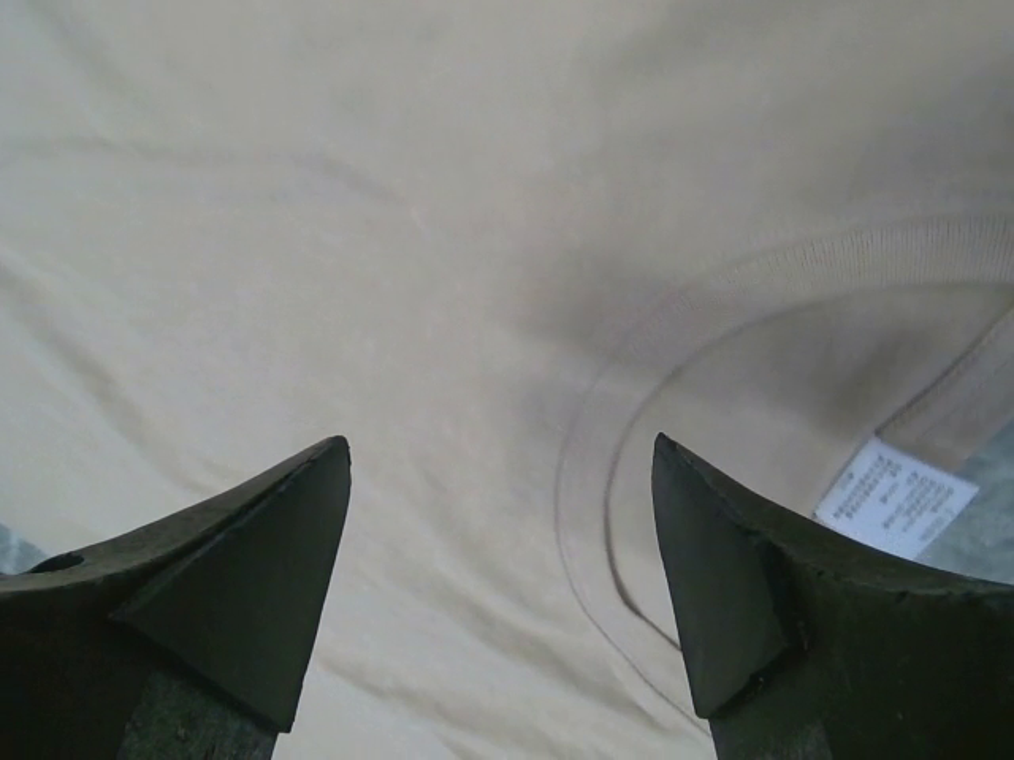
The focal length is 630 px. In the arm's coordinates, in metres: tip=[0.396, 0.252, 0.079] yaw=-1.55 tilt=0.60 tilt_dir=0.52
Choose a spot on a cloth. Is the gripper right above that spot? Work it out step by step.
Cloth: pixel (495, 241)
Going straight down, the gripper lands at: (564, 371)
Gap right in the picture ≈ -0.022 m
Gap up in the picture ≈ 0.041 m
Picture right, in the arm's axes = (cos(yaw), sin(yaw)) = (cos(-1.55), sin(-1.55)) = (0.021, -1.000)
Picture up, in the arm's axes = (-sin(yaw), cos(yaw)) = (1.000, 0.021)
Move = gap right × picture right + gap up × picture up = -0.022 × (0.021, -1.000) + 0.041 × (1.000, 0.021) = (0.041, 0.023) m
Target = tip + move = (0.396, 0.252) + (0.041, 0.023) = (0.437, 0.275) m
Length of the move = √(0.041² + 0.023²) = 0.047 m
Lined up (within 0.02 m)? 0.047 ≥ 0.02, so no
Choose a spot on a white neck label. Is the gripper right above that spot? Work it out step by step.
White neck label: pixel (892, 502)
Going straight down, the gripper lands at: (564, 371)
Gap right in the picture ≈ 0.102 m
Gap up in the picture ≈ -0.032 m
Picture right, in the arm's axes = (cos(yaw), sin(yaw)) = (cos(-1.55), sin(-1.55)) = (0.021, -1.000)
Picture up, in the arm's axes = (-sin(yaw), cos(yaw)) = (1.000, 0.021)
Move = gap right × picture right + gap up × picture up = 0.102 × (0.021, -1.000) + (-0.032) × (1.000, 0.021) = (-0.030, -0.103) m
Target = tip + move = (0.396, 0.252) + (-0.030, -0.103) = (0.366, 0.149) m
Length of the move = √((-0.030)² + (-0.103)²) = 0.107 m
Lined up (within 0.02 m)? 0.107 ≥ 0.02, so no
